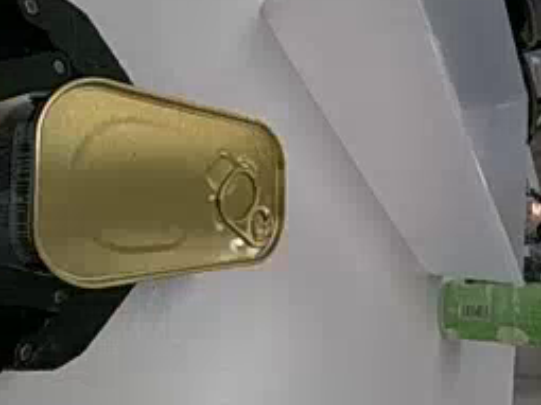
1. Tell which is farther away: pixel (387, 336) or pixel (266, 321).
Pixel (387, 336).
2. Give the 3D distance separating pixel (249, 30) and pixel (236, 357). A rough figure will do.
Around 18 cm.
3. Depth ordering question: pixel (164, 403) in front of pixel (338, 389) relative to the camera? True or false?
True.
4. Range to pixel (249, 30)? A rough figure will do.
Around 26 cm.
